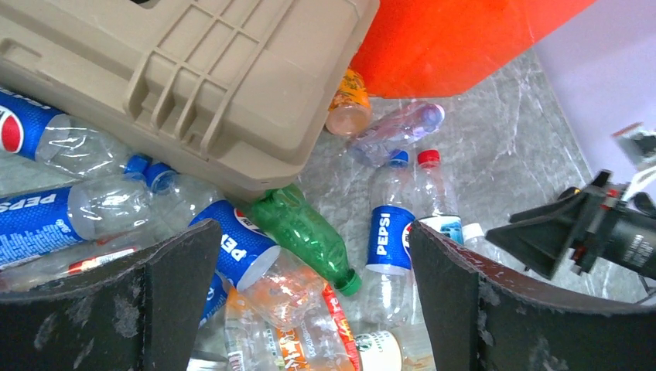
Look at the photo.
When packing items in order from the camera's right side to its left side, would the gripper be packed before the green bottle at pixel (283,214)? Yes.
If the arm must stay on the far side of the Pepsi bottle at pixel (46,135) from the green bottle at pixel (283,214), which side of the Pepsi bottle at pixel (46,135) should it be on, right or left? Left.
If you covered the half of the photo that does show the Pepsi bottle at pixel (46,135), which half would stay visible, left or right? Right.
